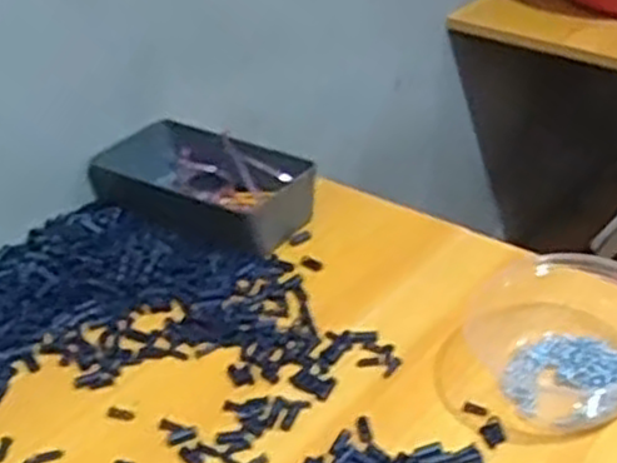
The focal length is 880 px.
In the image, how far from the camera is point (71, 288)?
0.719 metres

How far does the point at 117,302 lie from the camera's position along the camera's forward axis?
71.1cm

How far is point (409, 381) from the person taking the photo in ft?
1.956

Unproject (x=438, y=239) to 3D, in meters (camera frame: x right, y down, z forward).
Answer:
(0.108, 0.007, 0.716)

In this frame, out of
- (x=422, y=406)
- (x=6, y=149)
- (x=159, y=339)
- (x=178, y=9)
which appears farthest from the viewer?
(x=178, y=9)

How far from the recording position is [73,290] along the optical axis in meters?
0.716

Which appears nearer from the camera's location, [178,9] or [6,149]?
[6,149]

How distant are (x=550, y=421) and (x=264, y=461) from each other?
7.13 inches

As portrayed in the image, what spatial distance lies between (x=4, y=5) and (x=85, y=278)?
0.214m

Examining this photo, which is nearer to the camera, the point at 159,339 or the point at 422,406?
the point at 422,406

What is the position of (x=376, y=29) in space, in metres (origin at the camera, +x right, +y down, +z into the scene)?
(0.086, -0.241, 1.076)

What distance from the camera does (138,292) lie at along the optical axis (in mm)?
716

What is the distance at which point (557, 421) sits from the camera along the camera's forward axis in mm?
538

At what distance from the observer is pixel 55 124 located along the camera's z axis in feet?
2.609

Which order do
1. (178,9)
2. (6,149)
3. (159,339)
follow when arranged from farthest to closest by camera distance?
(178,9) → (6,149) → (159,339)

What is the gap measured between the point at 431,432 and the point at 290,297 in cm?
18.0

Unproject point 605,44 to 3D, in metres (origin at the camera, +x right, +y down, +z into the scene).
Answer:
(0.350, -0.223, 1.002)

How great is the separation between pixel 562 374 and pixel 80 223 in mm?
419

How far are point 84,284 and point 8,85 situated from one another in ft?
0.559

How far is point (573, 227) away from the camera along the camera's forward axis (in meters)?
1.681

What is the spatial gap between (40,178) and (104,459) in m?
0.293

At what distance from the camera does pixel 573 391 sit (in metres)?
0.553
